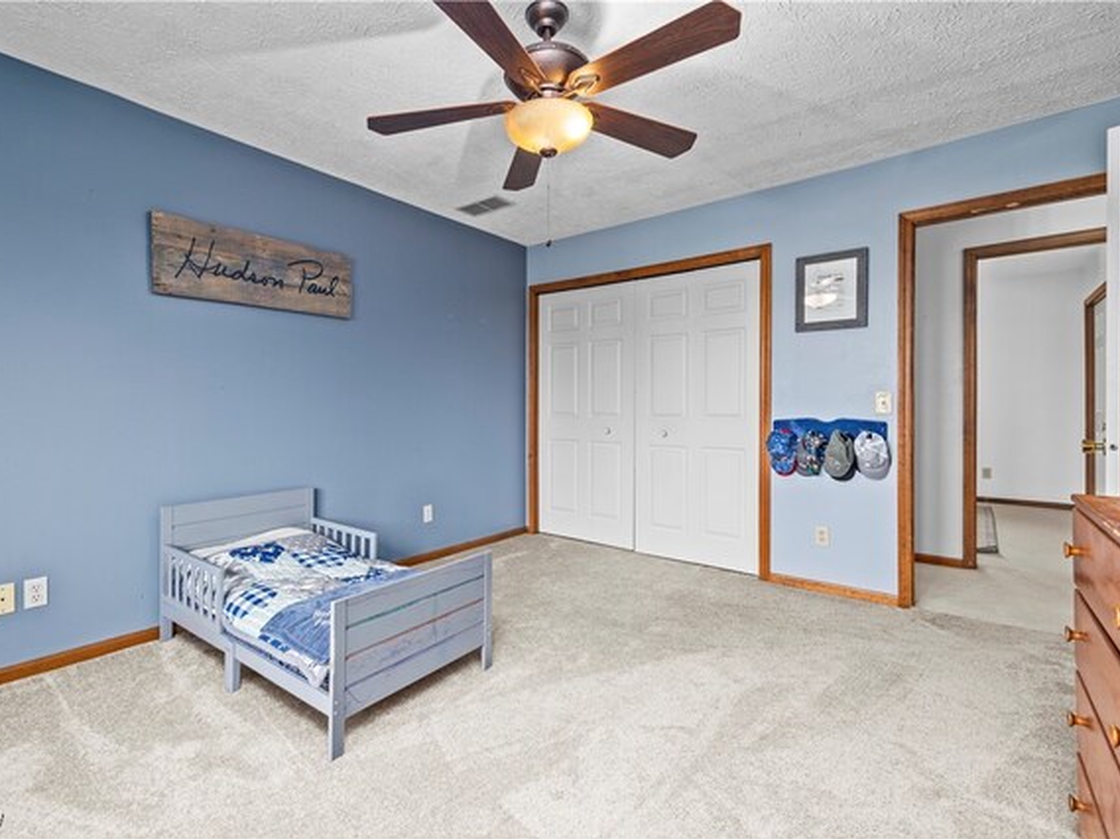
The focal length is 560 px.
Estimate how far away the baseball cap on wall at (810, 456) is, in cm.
328.7
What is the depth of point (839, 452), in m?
3.176
